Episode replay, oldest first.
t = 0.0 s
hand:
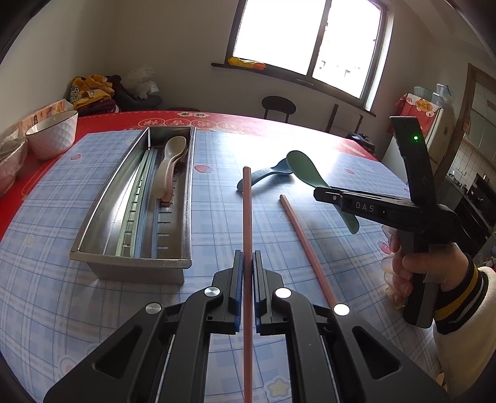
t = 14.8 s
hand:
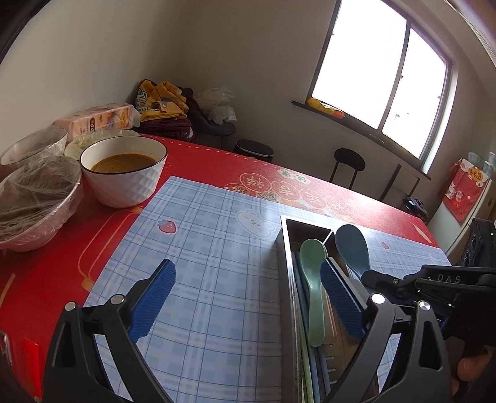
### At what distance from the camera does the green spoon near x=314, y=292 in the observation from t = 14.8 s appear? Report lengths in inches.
~8.2 inches.

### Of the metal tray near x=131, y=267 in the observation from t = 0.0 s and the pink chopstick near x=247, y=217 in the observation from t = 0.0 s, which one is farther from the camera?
The pink chopstick.

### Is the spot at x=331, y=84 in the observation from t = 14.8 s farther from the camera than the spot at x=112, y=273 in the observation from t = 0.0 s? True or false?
True.

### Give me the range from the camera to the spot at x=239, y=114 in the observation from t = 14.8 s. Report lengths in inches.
~43.3 inches.

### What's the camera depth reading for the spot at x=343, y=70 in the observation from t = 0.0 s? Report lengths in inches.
~49.3 inches.

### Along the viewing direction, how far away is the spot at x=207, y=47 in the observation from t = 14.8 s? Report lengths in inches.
~33.7 inches.

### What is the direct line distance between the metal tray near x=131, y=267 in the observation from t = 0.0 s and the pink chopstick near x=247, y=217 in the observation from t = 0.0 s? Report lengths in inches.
~3.6 inches.

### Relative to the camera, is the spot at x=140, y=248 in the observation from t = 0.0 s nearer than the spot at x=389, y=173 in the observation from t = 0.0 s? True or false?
True.

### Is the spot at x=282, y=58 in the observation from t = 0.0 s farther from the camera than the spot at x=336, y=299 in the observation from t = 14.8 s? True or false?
True.

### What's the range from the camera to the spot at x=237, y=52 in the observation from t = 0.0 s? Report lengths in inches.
~41.6 inches.

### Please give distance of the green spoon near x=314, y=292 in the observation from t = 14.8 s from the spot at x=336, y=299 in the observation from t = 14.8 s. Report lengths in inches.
~5.6 inches.

